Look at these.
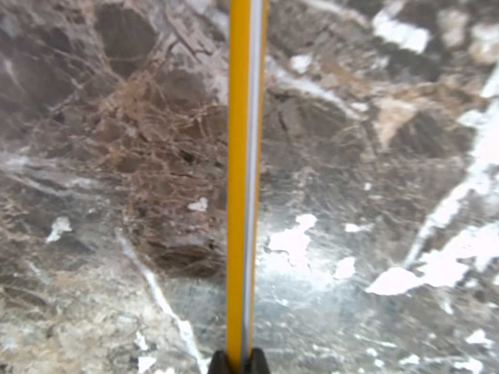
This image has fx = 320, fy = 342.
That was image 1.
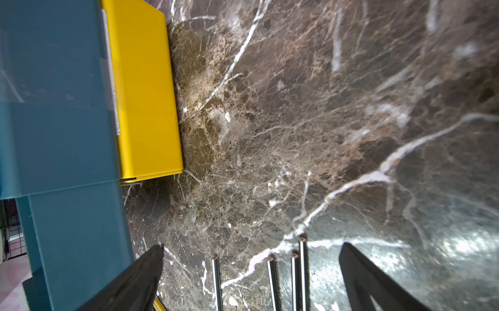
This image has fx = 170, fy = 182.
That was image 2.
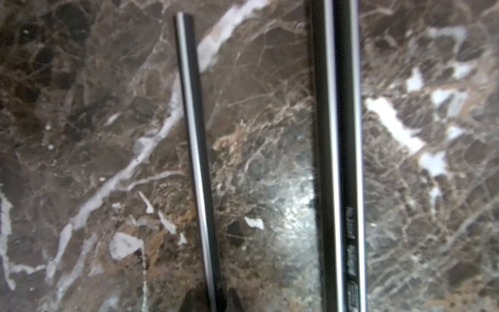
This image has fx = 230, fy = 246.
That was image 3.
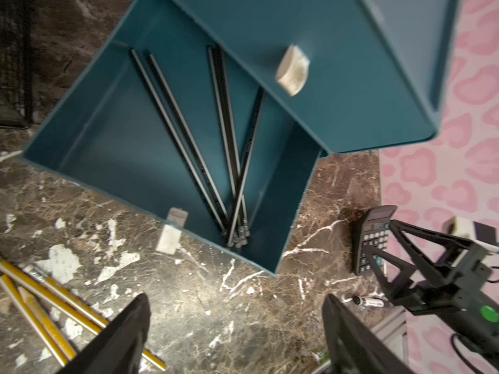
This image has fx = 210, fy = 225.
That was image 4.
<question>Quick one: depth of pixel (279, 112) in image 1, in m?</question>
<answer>0.101 m</answer>
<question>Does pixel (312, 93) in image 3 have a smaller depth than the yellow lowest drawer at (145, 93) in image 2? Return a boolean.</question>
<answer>True</answer>
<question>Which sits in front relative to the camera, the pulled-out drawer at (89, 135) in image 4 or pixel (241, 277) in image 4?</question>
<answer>The pulled-out drawer at (89, 135) in image 4</answer>
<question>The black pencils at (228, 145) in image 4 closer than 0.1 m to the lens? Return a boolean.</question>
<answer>False</answer>
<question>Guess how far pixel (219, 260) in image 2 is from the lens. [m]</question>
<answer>0.223 m</answer>
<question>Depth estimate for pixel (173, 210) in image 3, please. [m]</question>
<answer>0.086 m</answer>
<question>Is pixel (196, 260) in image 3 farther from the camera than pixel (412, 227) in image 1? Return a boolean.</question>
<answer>False</answer>
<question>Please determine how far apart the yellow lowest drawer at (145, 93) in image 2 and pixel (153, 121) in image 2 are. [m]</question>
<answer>0.031 m</answer>
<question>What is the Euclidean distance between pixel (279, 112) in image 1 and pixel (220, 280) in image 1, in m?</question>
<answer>0.060 m</answer>
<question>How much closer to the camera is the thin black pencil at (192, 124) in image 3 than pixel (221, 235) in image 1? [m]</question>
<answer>0.031 m</answer>
